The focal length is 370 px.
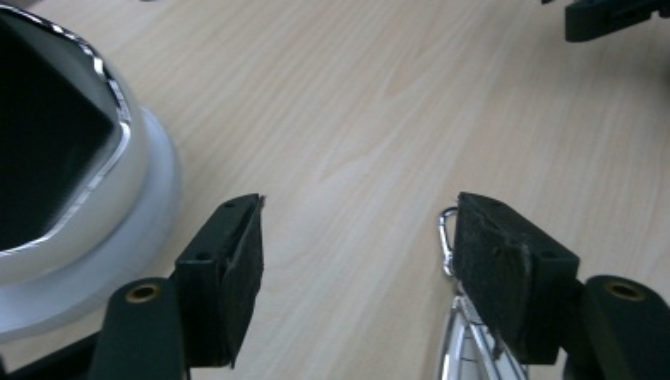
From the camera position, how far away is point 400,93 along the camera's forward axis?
294mm

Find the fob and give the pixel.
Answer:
(449, 240)

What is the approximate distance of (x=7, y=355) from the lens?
191 millimetres

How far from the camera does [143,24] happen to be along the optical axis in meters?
0.350

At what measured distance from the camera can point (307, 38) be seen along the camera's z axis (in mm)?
333

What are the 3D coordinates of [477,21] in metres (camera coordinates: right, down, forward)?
(0.129, -0.153, 0.338)

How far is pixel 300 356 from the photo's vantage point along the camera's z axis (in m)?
0.195

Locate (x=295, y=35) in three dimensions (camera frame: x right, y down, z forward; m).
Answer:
(-0.036, -0.140, 0.336)

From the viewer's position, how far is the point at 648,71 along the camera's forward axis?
29.7 cm

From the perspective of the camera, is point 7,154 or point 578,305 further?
point 7,154

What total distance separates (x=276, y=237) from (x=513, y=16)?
294 millimetres

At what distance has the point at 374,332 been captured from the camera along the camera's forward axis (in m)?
0.200

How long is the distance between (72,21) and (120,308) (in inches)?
15.95

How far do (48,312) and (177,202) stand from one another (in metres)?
0.090

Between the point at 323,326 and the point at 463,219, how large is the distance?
13.0 cm

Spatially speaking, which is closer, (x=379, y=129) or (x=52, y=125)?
(x=52, y=125)

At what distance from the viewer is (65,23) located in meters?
0.351

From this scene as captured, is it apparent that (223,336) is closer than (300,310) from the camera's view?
Yes
